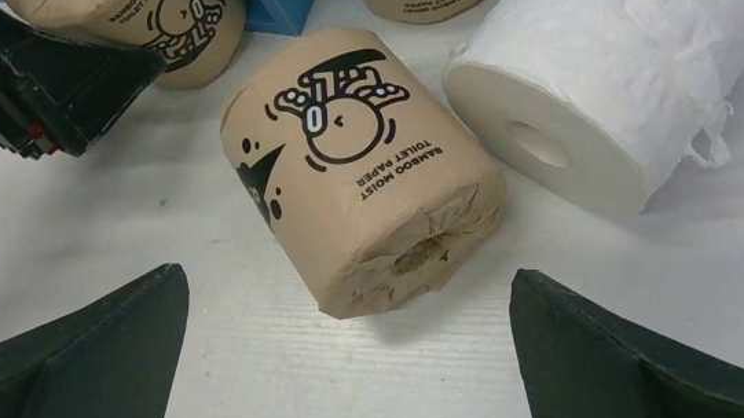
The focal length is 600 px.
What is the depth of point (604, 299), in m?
0.30
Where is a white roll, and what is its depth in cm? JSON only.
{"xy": [596, 69], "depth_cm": 22.9}
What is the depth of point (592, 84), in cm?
22.8
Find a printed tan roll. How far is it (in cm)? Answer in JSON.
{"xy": [373, 179], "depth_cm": 25.1}
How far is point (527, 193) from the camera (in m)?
0.33
